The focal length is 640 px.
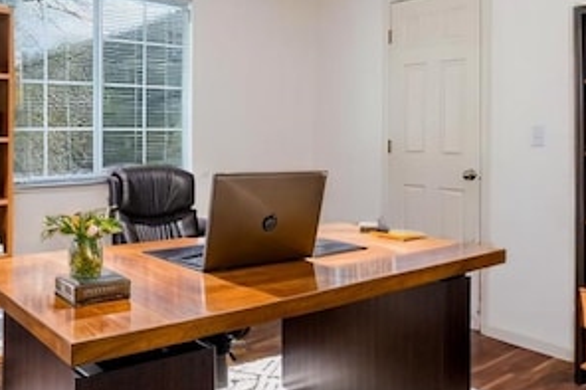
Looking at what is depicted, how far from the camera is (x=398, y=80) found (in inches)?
172

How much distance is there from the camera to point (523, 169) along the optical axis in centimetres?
363

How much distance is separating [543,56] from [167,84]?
8.02 feet

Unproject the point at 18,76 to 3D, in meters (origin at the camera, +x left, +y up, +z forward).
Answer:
(1.61, 0.71, 3.76)

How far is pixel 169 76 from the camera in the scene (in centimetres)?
440

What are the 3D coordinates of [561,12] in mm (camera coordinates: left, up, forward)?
(-1461, 993, 3364)

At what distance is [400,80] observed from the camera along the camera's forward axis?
4.35 m

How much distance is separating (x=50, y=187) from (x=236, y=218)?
90.0 inches

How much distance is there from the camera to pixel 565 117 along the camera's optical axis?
339 cm

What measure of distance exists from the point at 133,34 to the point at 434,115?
2060 mm

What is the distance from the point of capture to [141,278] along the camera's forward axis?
1.93 m

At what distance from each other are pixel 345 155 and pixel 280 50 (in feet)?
3.12

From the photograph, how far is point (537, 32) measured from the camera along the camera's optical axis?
3.49 metres

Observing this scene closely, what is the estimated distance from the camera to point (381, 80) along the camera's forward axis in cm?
448

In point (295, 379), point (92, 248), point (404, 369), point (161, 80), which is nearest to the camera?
point (92, 248)

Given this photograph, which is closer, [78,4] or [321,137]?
[78,4]

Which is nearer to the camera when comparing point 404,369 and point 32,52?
point 404,369

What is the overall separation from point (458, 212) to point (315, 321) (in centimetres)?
159

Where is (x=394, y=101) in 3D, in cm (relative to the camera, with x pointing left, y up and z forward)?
(-71, 66, 440)

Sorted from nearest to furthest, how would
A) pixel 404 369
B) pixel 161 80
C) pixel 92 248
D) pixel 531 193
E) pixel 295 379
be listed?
pixel 92 248
pixel 404 369
pixel 295 379
pixel 531 193
pixel 161 80

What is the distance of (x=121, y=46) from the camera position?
13.6 ft

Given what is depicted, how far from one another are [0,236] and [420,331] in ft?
7.94

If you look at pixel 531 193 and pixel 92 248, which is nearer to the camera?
pixel 92 248
